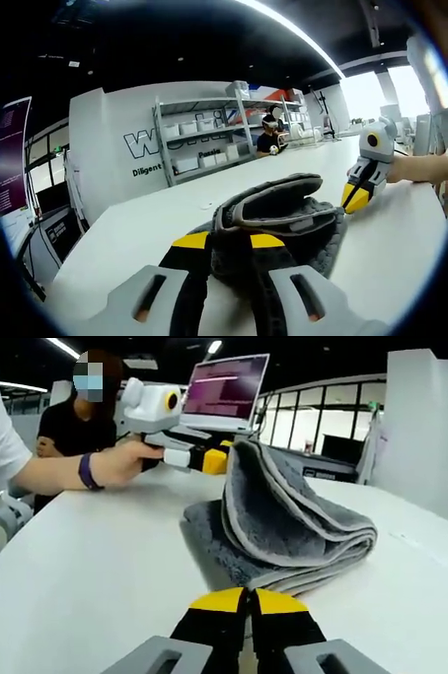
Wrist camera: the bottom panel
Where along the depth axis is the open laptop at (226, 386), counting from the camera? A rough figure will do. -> The open laptop at (226, 386) sits about 0.6 meters away.
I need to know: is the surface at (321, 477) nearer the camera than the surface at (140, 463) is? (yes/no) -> No
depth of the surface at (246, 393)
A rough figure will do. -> About 0.6 meters from the camera.
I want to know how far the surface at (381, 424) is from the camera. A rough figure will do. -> Looks like 2.0 meters.
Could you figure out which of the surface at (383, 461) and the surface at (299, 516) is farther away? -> I'd go with the surface at (383, 461).
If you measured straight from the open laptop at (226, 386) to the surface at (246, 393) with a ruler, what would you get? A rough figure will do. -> Best guess: 0.1 meters.
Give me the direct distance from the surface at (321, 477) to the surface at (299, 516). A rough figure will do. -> Roughly 2.4 meters.
